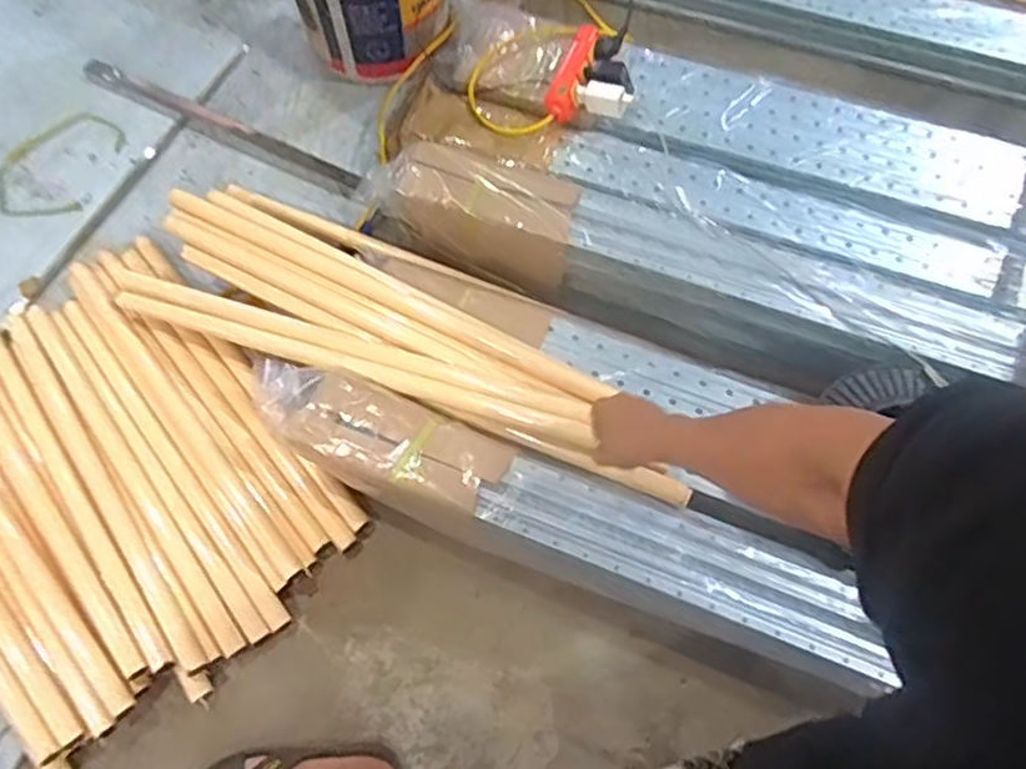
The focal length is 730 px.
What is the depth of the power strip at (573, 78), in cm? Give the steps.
Edge pixels: (585, 24), (556, 123)
Physical size ≈ 16.1 cm
Size in pixels = √((585 − 556)² + (123 − 24)²) = 103 px
Distance = focal length × physical size / size in pixels = 730 × 16.1 / 103 = 114.1 cm
